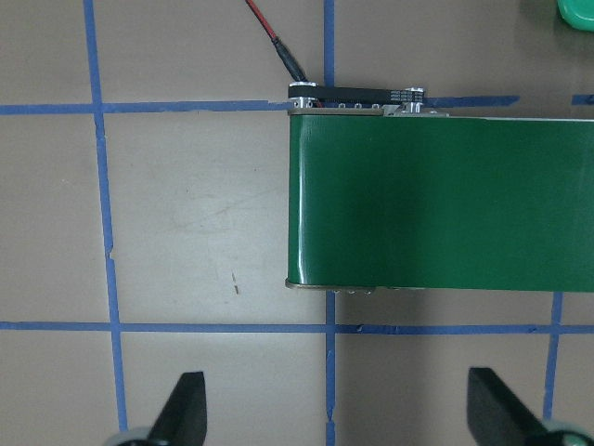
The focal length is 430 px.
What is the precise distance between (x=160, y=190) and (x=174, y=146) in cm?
5.0

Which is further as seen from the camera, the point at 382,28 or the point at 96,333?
the point at 96,333

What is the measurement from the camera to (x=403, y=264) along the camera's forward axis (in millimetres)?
381

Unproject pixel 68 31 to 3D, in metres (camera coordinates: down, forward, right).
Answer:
(-0.195, 0.432, -0.233)

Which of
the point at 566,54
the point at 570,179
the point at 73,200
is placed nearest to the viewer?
the point at 570,179

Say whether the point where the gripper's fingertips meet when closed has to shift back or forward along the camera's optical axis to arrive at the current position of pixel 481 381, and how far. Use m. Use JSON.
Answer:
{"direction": "back", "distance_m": 0.027}

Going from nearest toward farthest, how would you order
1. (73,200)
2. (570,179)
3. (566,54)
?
(570,179)
(566,54)
(73,200)

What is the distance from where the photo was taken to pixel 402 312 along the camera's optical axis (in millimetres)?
465

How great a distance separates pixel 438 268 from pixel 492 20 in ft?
0.803

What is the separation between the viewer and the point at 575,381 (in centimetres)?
46.8

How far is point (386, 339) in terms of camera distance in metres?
0.471

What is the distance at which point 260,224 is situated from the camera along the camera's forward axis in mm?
456

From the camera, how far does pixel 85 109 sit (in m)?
0.443

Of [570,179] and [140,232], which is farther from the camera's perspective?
[140,232]

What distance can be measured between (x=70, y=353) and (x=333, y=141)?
384 mm

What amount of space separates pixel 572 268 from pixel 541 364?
14.8 cm

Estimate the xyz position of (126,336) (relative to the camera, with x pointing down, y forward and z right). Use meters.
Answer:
(0.126, 0.484, -0.194)

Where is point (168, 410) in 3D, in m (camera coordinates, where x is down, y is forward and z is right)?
(0.052, 0.120, -0.037)

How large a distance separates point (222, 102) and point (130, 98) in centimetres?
9.5

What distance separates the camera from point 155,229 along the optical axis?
461 millimetres

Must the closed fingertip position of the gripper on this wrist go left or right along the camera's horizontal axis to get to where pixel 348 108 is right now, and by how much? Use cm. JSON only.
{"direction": "right", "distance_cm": 2.9}

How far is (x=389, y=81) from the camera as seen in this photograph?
0.427 metres

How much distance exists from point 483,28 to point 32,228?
1.667 ft

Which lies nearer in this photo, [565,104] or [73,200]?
[565,104]

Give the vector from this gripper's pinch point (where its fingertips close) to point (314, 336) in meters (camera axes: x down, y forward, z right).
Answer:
(0.066, 0.314, 0.004)

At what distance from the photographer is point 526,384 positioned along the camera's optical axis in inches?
18.55

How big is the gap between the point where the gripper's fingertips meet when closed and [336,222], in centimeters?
22.7
